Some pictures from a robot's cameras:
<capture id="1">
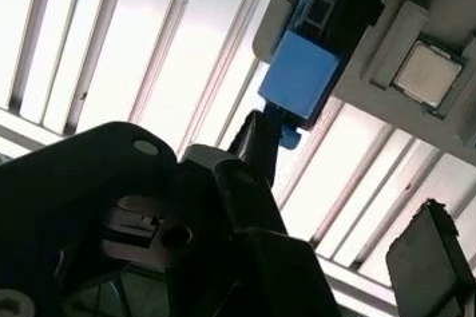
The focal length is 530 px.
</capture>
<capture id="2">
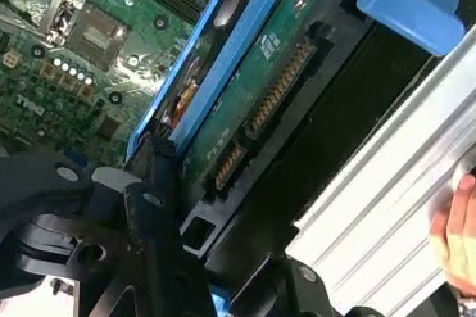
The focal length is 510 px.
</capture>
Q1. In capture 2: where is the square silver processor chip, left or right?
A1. Left.

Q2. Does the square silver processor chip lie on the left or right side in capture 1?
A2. Right.

